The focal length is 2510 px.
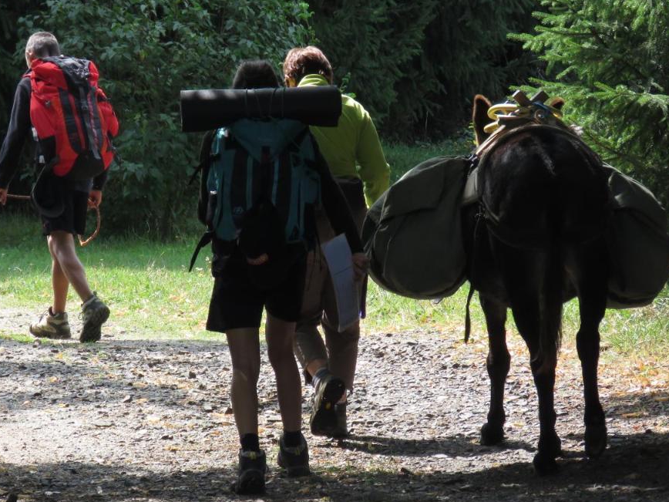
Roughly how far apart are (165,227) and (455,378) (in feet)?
65.8

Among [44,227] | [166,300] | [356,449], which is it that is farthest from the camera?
[166,300]

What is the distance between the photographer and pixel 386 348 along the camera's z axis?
20440mm

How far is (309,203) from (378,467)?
2058mm

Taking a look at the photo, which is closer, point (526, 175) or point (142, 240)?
point (526, 175)

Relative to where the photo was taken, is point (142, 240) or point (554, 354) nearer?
point (554, 354)

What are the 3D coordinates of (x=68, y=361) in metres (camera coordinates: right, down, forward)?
(-1.96, 0.81, 18.51)

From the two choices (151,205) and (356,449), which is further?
(151,205)

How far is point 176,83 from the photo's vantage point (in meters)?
35.9

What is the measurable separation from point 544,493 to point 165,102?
84.1 ft

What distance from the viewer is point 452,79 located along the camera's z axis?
197ft

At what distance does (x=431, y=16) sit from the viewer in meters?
54.4

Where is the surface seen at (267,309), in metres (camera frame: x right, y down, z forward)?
(-0.31, 0.27, 11.57)

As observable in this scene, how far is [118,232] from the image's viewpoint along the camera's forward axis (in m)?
37.8

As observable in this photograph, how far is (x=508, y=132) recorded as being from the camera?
40.6 ft

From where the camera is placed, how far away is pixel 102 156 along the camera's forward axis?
19.8 metres

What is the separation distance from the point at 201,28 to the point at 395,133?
25.1 metres

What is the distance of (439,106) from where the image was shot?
60941 millimetres

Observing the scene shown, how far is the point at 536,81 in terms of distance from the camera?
20.0 meters

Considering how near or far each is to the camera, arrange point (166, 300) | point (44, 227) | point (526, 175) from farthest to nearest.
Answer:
point (166, 300) → point (44, 227) → point (526, 175)

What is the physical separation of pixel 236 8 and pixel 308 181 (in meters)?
25.9

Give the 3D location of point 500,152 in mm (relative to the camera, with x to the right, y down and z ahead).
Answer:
(799, -474, 12100)

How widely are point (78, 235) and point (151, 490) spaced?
8424 millimetres
